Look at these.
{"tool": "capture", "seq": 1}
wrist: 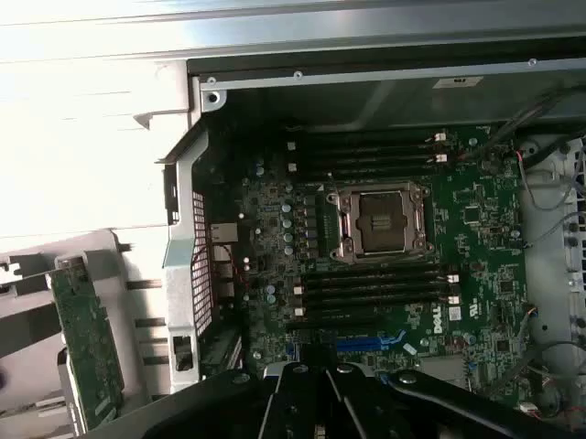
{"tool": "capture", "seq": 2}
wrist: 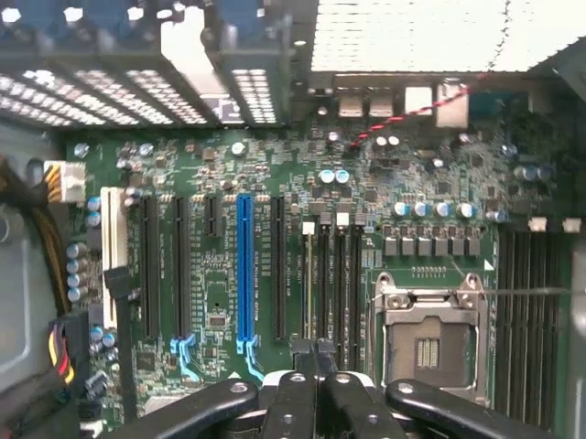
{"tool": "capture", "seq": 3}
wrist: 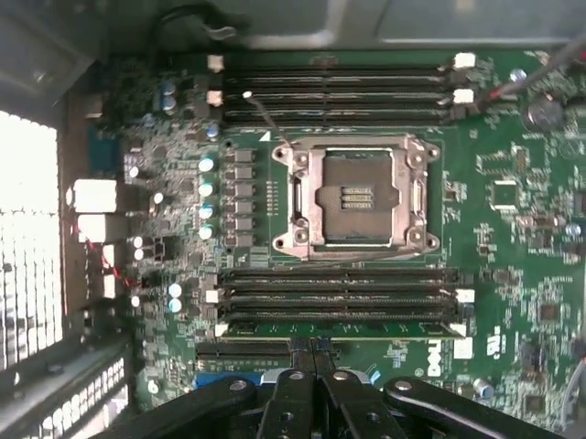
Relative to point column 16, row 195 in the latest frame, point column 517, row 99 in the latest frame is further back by 2.2 in.
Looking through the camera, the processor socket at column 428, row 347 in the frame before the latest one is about 8.9 in away.
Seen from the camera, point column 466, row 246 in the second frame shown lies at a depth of 8.8 in.
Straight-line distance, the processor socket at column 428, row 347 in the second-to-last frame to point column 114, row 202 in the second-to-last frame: 8.4 in.
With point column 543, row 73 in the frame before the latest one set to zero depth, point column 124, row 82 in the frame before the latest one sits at -1.7 in.
